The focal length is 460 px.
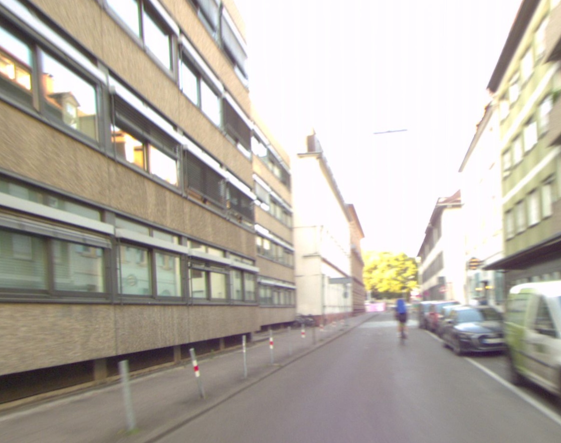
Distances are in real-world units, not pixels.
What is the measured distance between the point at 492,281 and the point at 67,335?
22.5m

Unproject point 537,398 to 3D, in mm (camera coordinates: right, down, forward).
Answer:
(4279, 2872, 6571)

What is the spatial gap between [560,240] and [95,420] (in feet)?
37.8

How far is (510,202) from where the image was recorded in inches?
813

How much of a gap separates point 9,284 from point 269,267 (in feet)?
72.4

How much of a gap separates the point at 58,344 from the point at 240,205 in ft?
35.6

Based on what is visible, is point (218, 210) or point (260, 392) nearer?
point (260, 392)

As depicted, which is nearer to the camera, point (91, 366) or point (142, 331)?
point (91, 366)

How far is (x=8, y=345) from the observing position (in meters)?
7.47

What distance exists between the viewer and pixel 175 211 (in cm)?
1337

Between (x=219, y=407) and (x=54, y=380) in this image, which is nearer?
(x=219, y=407)

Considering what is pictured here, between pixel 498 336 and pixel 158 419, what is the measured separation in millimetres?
8789

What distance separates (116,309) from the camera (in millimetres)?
10072

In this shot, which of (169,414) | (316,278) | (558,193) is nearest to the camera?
(169,414)

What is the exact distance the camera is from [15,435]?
665 cm

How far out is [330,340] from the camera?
21980 mm

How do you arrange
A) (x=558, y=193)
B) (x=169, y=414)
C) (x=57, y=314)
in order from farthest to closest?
(x=558, y=193) > (x=57, y=314) > (x=169, y=414)

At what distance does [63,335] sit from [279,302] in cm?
2371

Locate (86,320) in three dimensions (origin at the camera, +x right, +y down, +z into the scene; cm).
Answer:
(-355, 195, 925)

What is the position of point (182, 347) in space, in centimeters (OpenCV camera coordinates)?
(-255, 346, 1263)

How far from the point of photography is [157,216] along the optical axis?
12.4 metres

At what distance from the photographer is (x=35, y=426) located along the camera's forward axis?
23.2 feet

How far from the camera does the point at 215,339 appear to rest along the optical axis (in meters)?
14.9
